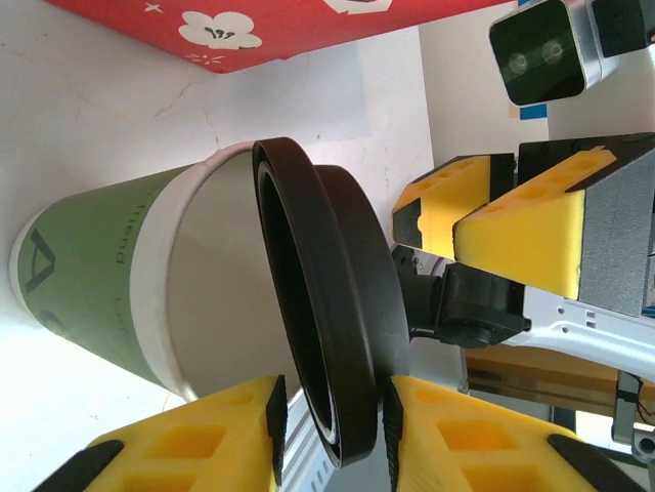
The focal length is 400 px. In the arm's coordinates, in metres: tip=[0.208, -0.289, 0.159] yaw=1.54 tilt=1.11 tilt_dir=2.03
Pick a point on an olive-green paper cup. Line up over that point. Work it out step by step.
Olive-green paper cup: at (92, 277)
Where the gripper would land: (34, 333)
Error right in the image ≈ -0.020 m, after correcting for the viewing angle (in raw pixels, the point is right of the landing spot)
Error up in the image ≈ 0.027 m
Image right, in the arm's axes = (cos(yaw), sin(yaw)) = (cos(1.54), sin(1.54)) = (0.031, 1.000)
Image up, in the arm's axes = (-sin(yaw), cos(yaw)) = (-1.000, 0.031)
Move = error right · image right + error up · image up = -0.020 · (0.031, 1.000) + 0.027 · (-1.000, 0.031) = (-0.028, -0.019) m
New position = tip + move = (0.208, -0.289) + (-0.028, -0.019) = (0.180, -0.308) m
Distance to move = √((-0.028)² + (-0.019)²) = 0.034 m
Lined up to begin with (within 0.02 m)? 0.034 ≥ 0.02, so no
